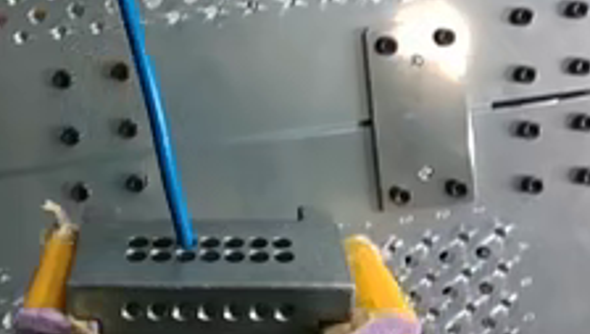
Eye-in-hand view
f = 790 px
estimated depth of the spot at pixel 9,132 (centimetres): 40.2
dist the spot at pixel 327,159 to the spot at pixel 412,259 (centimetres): 7.5
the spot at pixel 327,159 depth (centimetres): 43.0
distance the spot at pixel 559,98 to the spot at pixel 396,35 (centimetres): 9.7
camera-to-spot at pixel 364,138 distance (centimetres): 43.1
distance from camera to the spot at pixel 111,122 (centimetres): 40.9
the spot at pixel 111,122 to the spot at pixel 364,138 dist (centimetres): 13.5
